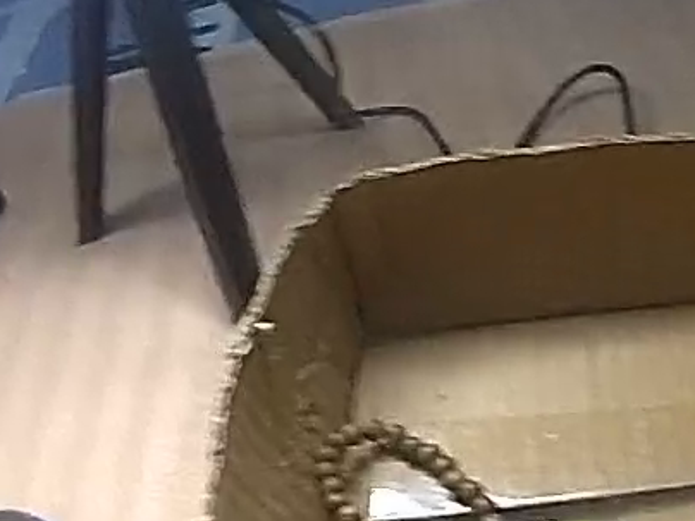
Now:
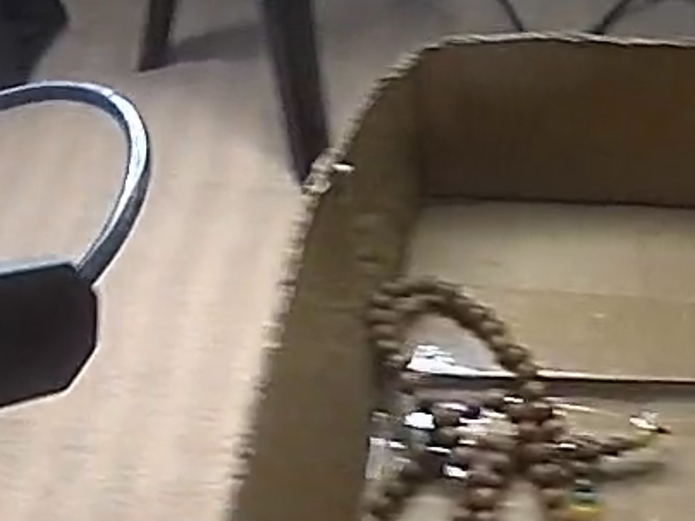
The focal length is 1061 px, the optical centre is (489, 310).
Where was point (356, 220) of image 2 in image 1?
[293, 374]
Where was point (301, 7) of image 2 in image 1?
[218, 163]
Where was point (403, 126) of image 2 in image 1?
[328, 270]
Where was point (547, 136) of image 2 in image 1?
[477, 259]
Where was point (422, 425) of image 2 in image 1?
out of view
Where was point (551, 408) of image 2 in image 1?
out of view
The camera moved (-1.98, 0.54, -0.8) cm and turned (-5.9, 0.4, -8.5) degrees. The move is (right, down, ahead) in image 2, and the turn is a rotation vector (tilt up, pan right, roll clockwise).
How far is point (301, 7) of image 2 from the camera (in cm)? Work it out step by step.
Same point in image 1: (218, 163)
Lens distortion: too large to triangulate
Depth ≈ 36.3 cm
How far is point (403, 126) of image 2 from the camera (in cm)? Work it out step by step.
Same point in image 1: (328, 270)
Lens distortion: small
Corrected for the turn = (328, 270) rotated by (5.9, -0.4, 8.5) degrees = (335, 136)
Disparity in x = 335 − 403 = -68 px
Pixels from centre = 335 − 489 = -154 px
Depth = (focal length × move right − pixels from centre × move ahead) ÷ disparity = (1061 × (-1.98) − (-154) × (-0.8)) ÷ (-68) = (-2100.78 − 123.2) ÷ (-68) = -2223.98 ÷ (-68) = 32.7 cm
